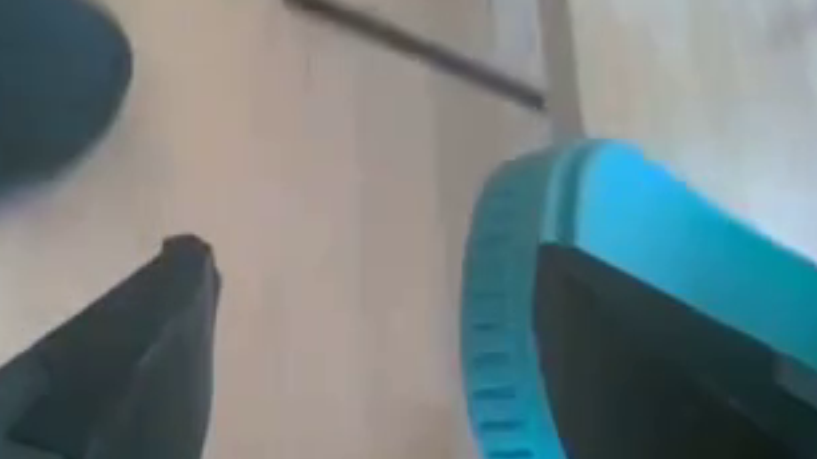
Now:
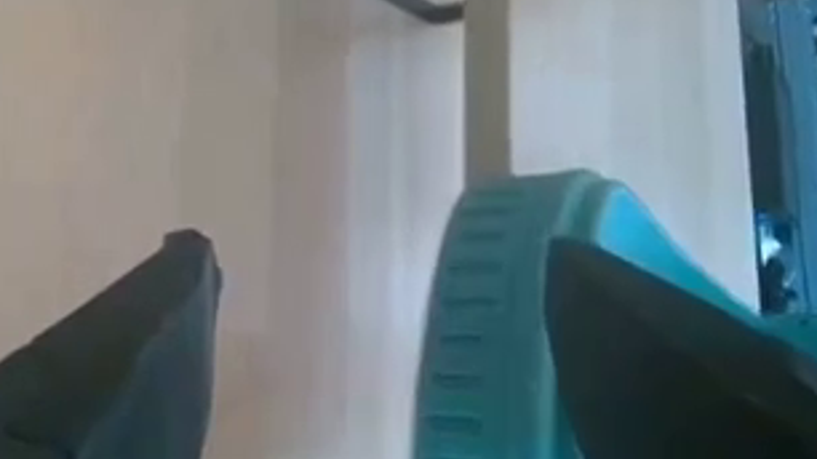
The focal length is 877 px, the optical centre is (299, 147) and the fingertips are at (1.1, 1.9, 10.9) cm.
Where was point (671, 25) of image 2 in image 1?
[778, 82]
